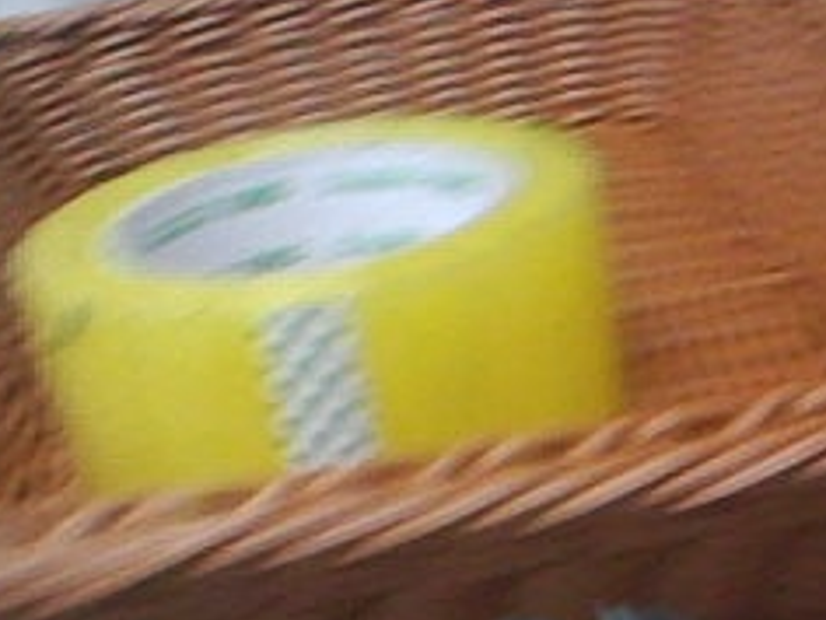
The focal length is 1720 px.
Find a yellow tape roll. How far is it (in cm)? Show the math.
Position in the image: (337, 295)
Edge pixels: (37, 346), (603, 250)
Size in the image = sqrt((603 - 37)^2 + (346 - 250)^2) = 574 px
Physical size: about 10.4 cm
Distance from the camera = focal length * physical size / size in the image = 1720 * 10.4 / 574 = 31.2 cm
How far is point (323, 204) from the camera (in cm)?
37.3
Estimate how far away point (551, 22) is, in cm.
51.7
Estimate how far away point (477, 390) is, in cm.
29.9
